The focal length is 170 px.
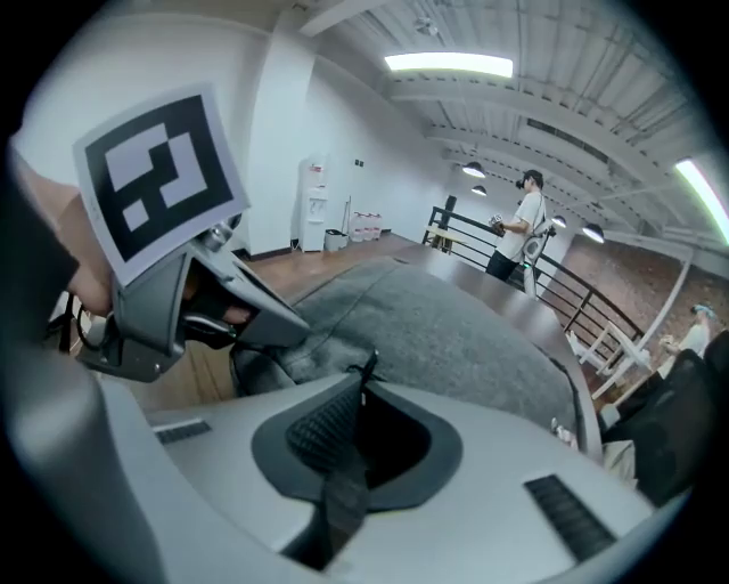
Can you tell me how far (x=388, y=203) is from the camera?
11.468 ft

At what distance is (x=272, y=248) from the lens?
2000mm

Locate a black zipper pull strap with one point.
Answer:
(338, 496)

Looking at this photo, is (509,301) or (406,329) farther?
(509,301)

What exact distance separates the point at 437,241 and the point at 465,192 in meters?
2.769

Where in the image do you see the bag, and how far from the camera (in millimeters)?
[457, 330], 142 millimeters

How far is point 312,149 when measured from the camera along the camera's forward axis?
6.097 feet

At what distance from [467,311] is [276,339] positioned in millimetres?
187

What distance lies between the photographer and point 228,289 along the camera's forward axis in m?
0.078

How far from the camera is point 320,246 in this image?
8.062 ft

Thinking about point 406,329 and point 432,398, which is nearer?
point 432,398

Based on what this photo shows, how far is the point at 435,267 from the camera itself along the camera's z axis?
63.9 cm

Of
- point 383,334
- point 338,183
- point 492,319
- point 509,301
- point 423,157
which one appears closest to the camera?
point 383,334

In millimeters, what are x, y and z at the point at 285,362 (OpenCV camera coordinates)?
(-66, 60, 128)

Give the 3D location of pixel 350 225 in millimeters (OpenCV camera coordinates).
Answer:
(-255, -1174, 2978)

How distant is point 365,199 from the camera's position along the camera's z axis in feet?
9.827

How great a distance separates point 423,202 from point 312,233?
3511 millimetres

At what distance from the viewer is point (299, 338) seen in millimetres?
146

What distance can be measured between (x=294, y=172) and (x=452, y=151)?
4630 mm
